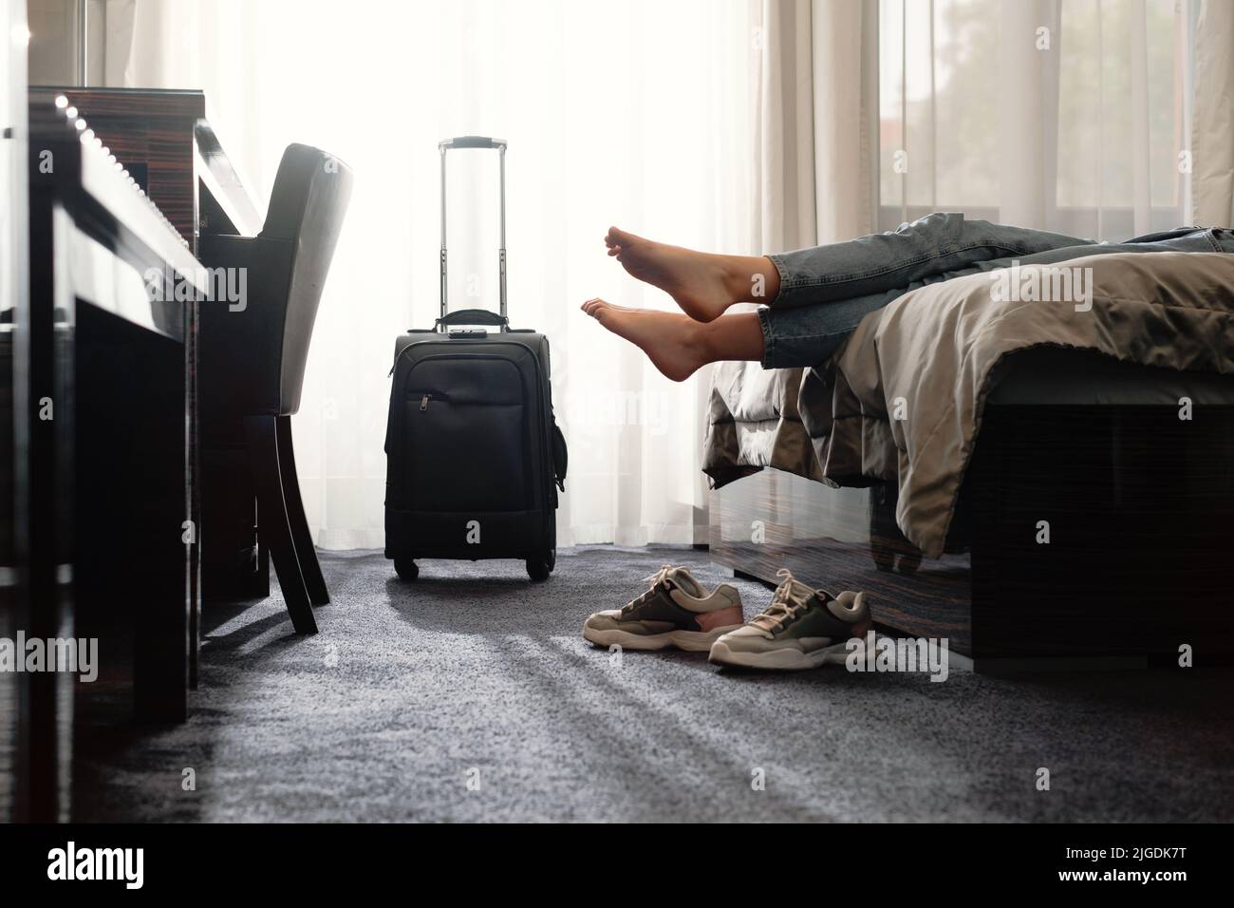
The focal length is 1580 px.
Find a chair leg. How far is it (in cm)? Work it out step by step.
Pixel: (276, 518)
Endpoints: (254, 416), (301, 632)
Size in pixels = sqrt((301 - 254)**2 + (632 - 416)**2) = 221 px
True size ~ 39.8 cm
Depth = focal length * true size / size in pixels = 1580 * 39.8 / 221 = 284.5 cm
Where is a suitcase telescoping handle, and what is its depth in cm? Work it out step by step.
Pixel: (501, 252)
Endpoints: (472, 136), (472, 312)
Size in pixels = 312 - 136 = 176 px
True size ~ 43.7 cm
Depth = focal length * true size / size in pixels = 1580 * 43.7 / 176 = 392.3 cm
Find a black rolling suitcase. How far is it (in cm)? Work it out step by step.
Pixel: (474, 432)
Endpoints: (470, 136), (474, 558)
Size in pixels = sqrt((474 - 470)**2 + (558 - 136)**2) = 422 px
True size ~ 92.6 cm
Depth = focal length * true size / size in pixels = 1580 * 92.6 / 422 = 346.7 cm
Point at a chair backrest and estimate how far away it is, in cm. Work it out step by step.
Pixel: (309, 249)
Endpoints: (288, 414), (312, 147)
Size in pixels = sqrt((312 - 288)**2 + (414 - 147)**2) = 268 px
True size ~ 49.2 cm
Depth = focal length * true size / size in pixels = 1580 * 49.2 / 268 = 290.1 cm
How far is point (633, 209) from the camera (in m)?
4.34
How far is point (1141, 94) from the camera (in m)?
4.39
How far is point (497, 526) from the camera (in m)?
3.44
